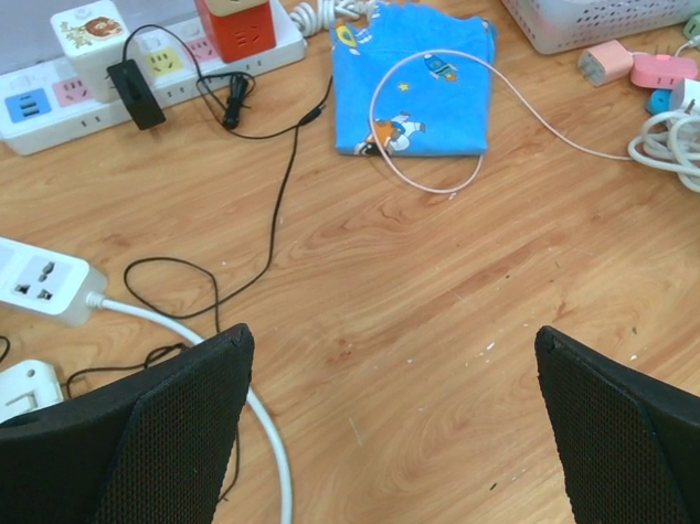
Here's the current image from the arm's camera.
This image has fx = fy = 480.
How far is the black plug at pixel column 135, row 93 from the end of the gripper fingers, in cm? Return JSON. Answer: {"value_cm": 37.7}
